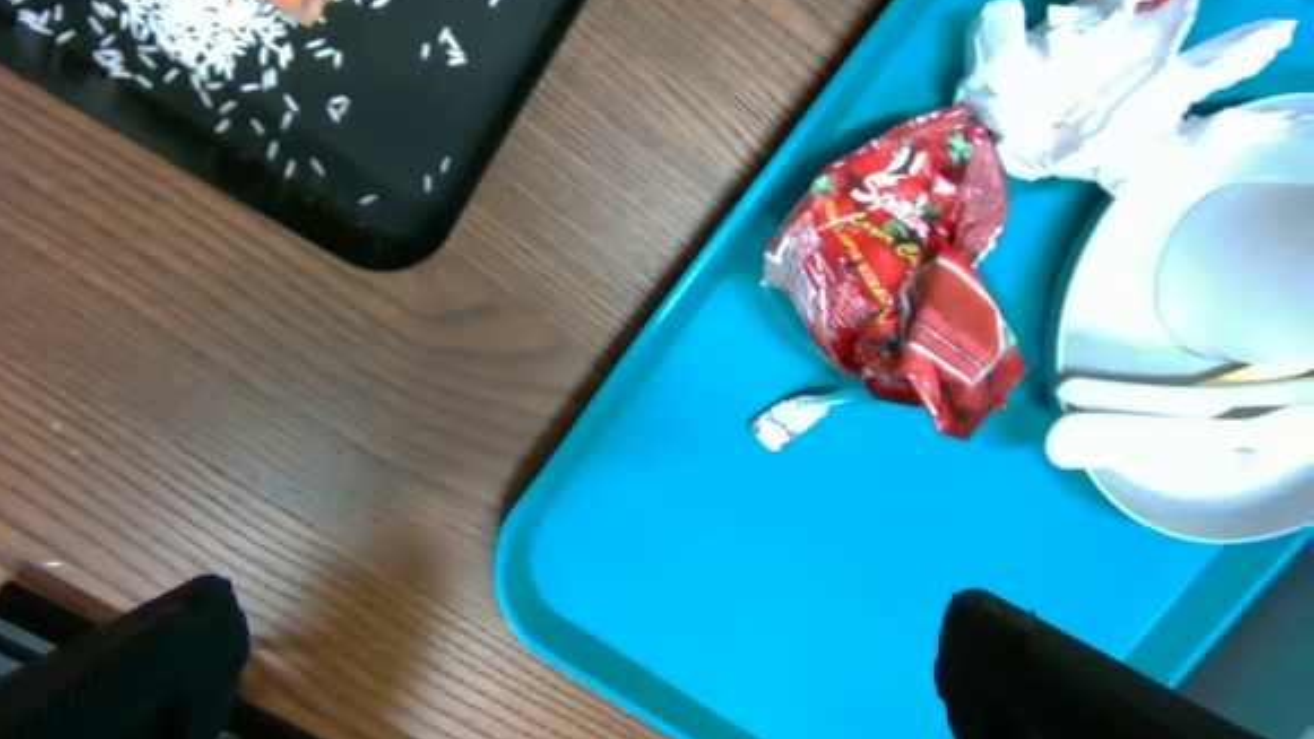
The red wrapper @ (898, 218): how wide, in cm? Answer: roughly 11.1 centimetres
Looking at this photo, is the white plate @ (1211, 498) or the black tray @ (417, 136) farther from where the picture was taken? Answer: the white plate
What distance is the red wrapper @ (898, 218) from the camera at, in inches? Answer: roughly 10.9 inches
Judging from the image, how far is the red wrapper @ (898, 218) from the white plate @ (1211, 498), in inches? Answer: roughly 8.0 inches
